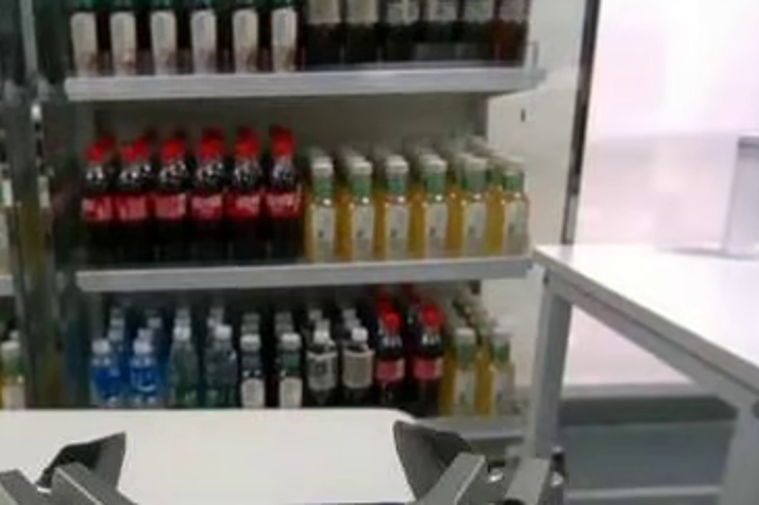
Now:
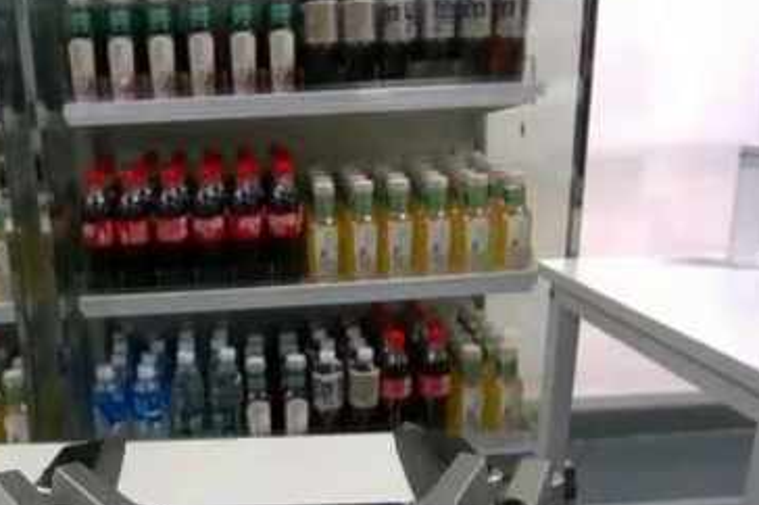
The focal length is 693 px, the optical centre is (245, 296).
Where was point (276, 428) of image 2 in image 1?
[269, 407]
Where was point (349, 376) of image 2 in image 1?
[343, 357]
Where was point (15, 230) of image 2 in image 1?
[14, 204]
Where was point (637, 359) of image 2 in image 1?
[628, 348]
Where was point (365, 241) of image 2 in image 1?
[363, 223]
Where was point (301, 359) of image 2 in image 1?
[296, 339]
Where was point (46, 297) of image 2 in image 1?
[44, 271]
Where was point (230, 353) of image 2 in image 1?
[226, 331]
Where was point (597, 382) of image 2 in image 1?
[588, 371]
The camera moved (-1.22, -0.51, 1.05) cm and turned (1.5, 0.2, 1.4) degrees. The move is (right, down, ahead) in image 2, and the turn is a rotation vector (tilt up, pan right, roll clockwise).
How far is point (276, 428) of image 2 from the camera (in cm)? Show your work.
Match in image 1: (269, 407)
Lens distortion: small
Corrected for the turn = (269, 407) rotated by (-1.5, -0.2, -1.4) degrees = (270, 425)
Disparity in x = 270 - 276 = -6 px, too small to triangulate
Depth by eye: about 139.9 cm
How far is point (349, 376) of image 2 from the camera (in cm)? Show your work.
Match in image 1: (343, 357)
Lens distortion: small
Corrected for the turn = (343, 357) rotated by (-1.5, -0.2, -1.4) degrees = (342, 373)
Disparity in x = 342 - 349 = -7 px, too small to triangulate
Depth by eye: about 136.4 cm
